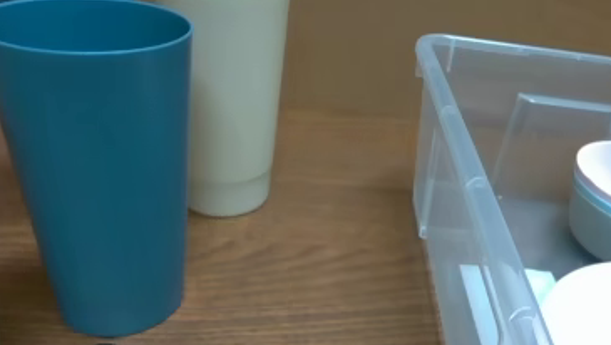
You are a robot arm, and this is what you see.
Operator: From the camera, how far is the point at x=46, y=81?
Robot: 23.6 centimeters
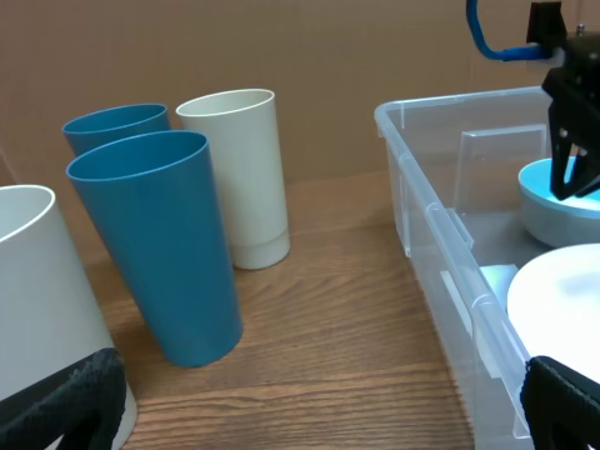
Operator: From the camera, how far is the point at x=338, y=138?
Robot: 59.4 centimeters
